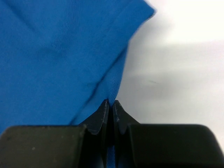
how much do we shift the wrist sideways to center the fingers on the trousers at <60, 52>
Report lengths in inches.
2.7 inches to the left
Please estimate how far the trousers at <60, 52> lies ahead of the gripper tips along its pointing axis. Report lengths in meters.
0.067 meters
